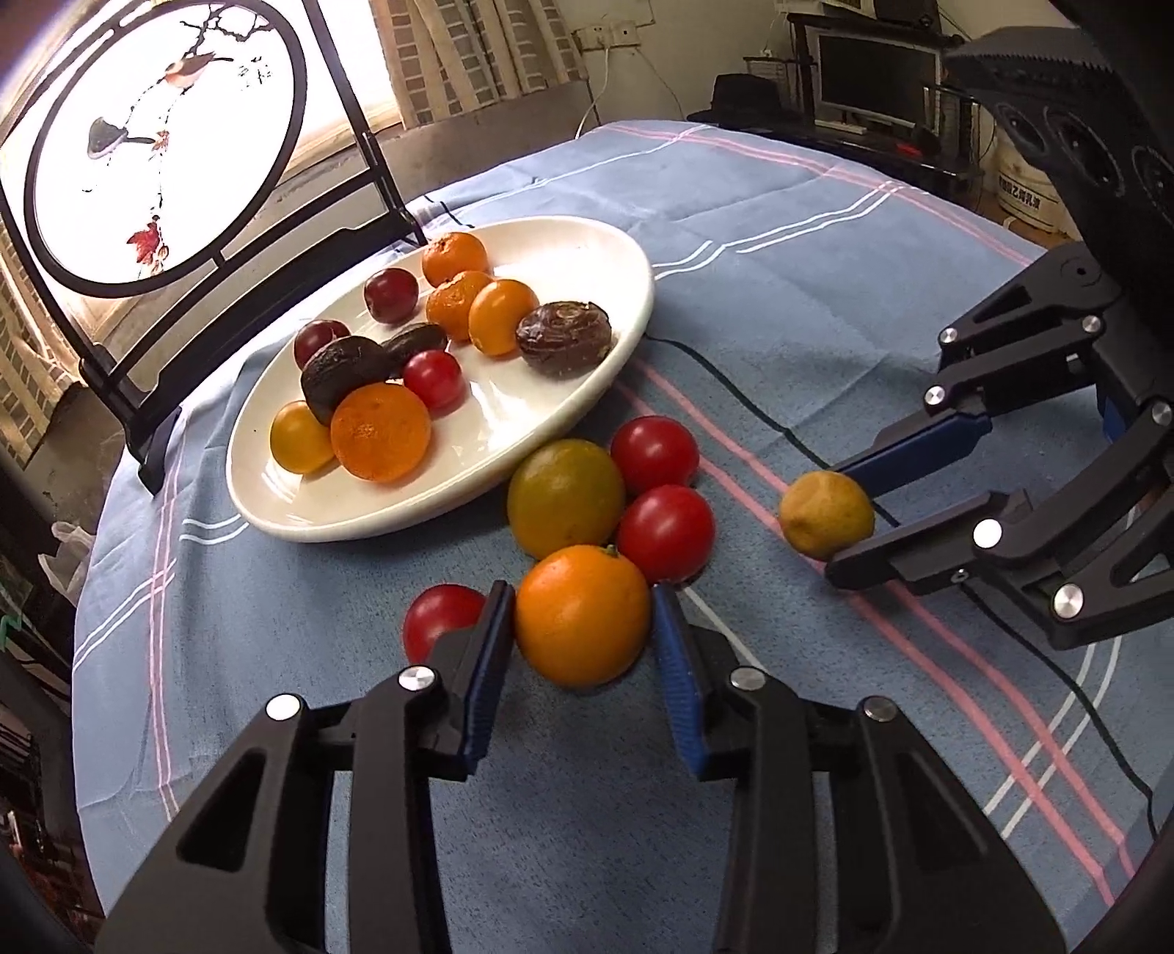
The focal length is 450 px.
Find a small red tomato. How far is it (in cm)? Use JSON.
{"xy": [666, 531], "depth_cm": 12.6}
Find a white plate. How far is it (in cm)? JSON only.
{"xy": [572, 260], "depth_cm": 25.7}
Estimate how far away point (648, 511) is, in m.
0.129
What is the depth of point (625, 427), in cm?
15.3
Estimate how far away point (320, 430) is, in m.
0.190
